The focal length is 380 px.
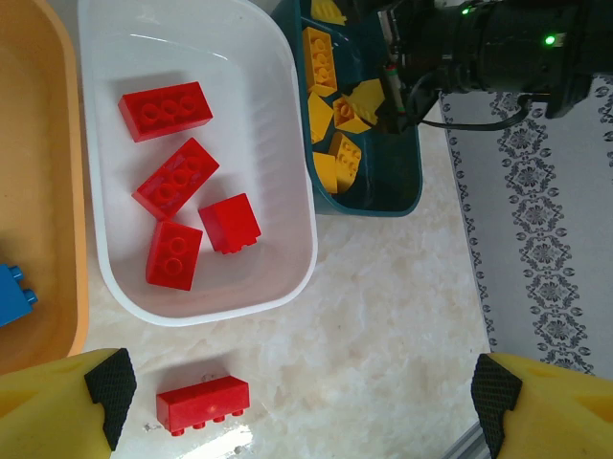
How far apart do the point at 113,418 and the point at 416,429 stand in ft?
1.50

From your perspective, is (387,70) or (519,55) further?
(387,70)

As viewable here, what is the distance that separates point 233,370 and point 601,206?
1.719 feet

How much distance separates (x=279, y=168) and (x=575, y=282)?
483 millimetres

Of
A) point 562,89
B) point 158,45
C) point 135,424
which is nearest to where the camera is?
point 562,89

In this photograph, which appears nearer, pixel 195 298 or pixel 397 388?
pixel 195 298

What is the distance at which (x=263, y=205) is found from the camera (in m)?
0.35

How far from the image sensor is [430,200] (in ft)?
1.74

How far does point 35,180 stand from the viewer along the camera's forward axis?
25.2 cm

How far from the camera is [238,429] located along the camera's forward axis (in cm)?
32.1

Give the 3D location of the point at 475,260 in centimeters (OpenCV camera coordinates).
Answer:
(30.6, 4.9, 65.4)

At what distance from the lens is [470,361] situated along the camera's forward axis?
1.779ft

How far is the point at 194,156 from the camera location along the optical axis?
299mm

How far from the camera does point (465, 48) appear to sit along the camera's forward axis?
0.25 meters

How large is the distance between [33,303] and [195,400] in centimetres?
12.6

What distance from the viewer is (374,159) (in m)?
0.45

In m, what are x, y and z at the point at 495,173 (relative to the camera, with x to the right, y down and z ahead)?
(0.317, -0.096, 0.607)

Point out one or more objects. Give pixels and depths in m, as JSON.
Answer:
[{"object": "dark teal tray", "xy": [393, 196], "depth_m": 0.425}, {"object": "white tray", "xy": [287, 115], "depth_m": 0.326}, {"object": "orange tray", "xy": [47, 191], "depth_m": 0.254}]
